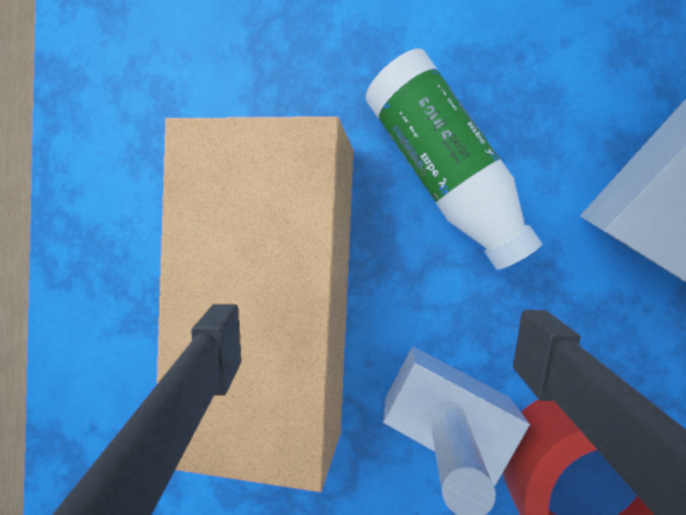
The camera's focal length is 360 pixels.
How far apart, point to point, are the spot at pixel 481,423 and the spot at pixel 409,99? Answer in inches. 7.6 inches.
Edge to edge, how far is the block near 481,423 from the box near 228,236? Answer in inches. 1.2 inches.
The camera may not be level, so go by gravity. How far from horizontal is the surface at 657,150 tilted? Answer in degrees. 90°.
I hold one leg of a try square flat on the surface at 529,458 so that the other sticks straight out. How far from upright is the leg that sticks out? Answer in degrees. 90°.
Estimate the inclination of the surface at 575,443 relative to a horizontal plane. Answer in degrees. 0°.
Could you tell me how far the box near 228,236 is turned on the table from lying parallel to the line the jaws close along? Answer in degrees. 89°.
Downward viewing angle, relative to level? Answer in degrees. 81°.
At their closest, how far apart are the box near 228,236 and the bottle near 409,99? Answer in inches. 0.9 inches.
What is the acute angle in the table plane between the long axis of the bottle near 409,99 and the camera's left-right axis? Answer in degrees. 57°.
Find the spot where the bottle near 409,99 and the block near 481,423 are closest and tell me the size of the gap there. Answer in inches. 2.9 inches.
